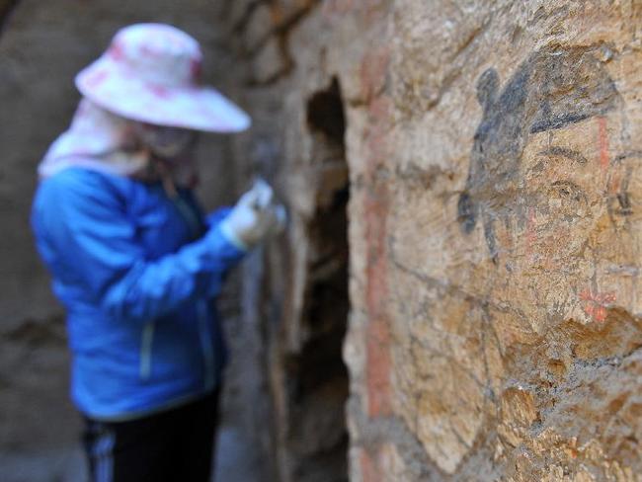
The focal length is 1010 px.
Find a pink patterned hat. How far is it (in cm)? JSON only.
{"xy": [159, 81], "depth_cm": 204.5}
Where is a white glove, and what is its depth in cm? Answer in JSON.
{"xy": [254, 217], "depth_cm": 206.7}
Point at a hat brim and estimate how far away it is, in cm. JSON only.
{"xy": [160, 101], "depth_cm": 201.2}
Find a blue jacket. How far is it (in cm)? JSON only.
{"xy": [134, 289], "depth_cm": 191.9}
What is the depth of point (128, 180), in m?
2.012
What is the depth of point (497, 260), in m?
1.267
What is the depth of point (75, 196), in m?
1.909
